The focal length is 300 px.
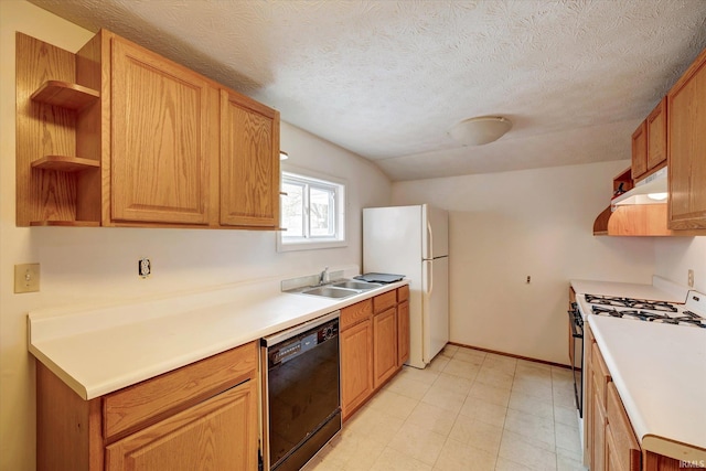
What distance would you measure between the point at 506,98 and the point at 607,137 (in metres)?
1.27

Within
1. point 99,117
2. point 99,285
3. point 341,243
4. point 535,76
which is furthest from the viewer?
point 341,243

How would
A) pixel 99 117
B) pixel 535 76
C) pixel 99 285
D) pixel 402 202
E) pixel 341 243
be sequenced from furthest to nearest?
pixel 402 202 > pixel 341 243 > pixel 535 76 > pixel 99 285 > pixel 99 117

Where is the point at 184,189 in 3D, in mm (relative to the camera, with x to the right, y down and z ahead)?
(-811, -223, 1447)

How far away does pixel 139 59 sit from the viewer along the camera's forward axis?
1273 millimetres

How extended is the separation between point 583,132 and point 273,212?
262 cm

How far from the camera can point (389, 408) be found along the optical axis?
92.4 inches

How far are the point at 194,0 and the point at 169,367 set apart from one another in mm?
1373

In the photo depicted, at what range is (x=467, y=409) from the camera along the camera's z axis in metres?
2.33

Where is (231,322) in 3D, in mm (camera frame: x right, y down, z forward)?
(-621, 444, 1529)

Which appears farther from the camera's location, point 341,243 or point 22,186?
point 341,243

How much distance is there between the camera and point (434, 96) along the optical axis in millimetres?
1930

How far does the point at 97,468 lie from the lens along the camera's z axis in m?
0.93

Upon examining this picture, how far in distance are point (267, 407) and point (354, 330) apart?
33.6 inches

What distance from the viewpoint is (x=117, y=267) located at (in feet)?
4.86

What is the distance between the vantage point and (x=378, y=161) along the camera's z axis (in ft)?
11.6

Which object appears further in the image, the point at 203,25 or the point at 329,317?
the point at 329,317

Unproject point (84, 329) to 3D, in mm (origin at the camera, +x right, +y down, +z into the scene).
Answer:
(-1207, 421, 1349)

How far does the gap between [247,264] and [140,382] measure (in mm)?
1150

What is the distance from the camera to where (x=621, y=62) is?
1.53 m

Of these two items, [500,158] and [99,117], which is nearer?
[99,117]

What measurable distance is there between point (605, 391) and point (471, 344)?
243cm

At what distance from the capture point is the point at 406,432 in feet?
6.79
